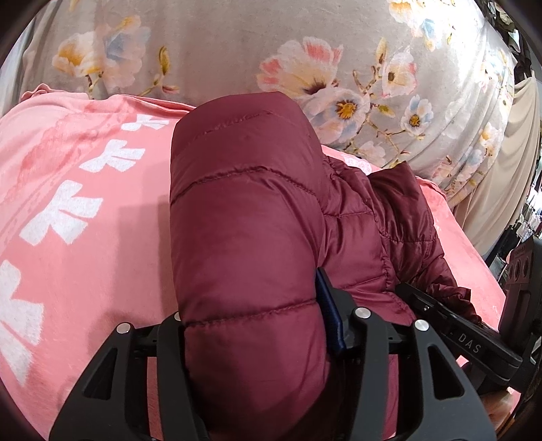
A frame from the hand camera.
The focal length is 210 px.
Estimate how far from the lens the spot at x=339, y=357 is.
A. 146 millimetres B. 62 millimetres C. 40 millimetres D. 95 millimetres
B

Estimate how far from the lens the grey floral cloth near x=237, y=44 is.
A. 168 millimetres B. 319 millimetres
B

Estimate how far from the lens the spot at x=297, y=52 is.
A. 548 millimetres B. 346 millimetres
B

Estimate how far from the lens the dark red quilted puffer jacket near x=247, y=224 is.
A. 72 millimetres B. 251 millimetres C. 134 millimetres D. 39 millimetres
A

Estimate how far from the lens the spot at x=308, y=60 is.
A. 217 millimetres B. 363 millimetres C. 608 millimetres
B

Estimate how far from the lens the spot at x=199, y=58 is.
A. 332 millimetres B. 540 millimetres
A

